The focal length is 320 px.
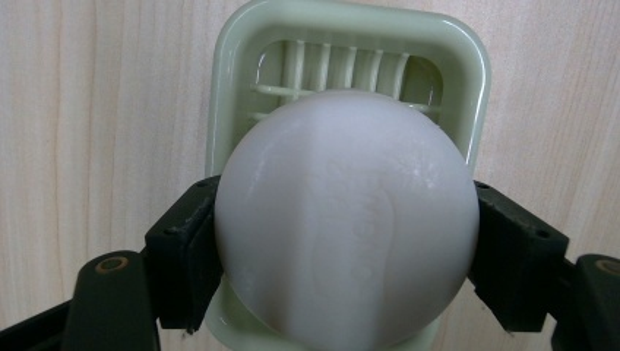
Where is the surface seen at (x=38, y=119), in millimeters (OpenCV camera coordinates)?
(-115, -24, 133)

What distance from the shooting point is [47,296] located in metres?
0.150

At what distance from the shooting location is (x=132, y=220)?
0.464 ft

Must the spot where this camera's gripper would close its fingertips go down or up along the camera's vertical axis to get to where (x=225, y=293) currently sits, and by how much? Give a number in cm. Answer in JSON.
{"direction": "down", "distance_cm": 3.4}

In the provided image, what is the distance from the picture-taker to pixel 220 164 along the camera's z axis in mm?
101

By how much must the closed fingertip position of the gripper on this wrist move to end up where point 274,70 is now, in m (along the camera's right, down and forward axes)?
(-0.023, -0.045, 0.002)

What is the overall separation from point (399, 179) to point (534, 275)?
0.117 feet

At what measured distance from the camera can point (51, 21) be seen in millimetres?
125

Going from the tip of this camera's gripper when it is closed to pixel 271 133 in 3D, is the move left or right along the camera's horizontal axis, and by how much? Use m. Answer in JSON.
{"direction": "left", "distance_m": 0.018}

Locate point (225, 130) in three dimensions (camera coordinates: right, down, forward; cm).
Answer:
(-2.7, -1.4, 10.1)

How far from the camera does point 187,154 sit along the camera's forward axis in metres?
0.135

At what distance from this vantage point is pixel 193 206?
2.97 inches

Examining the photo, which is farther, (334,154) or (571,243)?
(571,243)

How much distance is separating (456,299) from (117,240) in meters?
0.158

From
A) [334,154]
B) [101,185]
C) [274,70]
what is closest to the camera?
[334,154]

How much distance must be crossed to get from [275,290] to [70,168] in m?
0.119

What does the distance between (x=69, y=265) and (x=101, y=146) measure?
0.060 m

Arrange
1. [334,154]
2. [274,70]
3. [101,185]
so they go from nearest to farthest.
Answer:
1. [334,154]
2. [274,70]
3. [101,185]

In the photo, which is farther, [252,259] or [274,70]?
[274,70]

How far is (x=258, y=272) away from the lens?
7.4cm

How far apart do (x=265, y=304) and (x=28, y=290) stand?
0.145m

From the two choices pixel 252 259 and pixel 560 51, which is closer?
pixel 252 259

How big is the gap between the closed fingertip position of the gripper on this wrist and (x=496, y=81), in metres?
0.080

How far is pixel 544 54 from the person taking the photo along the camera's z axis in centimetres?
12.3

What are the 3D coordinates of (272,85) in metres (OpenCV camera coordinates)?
(-0.014, -0.033, 0.115)

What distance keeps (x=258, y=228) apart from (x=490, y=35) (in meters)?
0.117

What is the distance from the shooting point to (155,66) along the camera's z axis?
0.418 feet
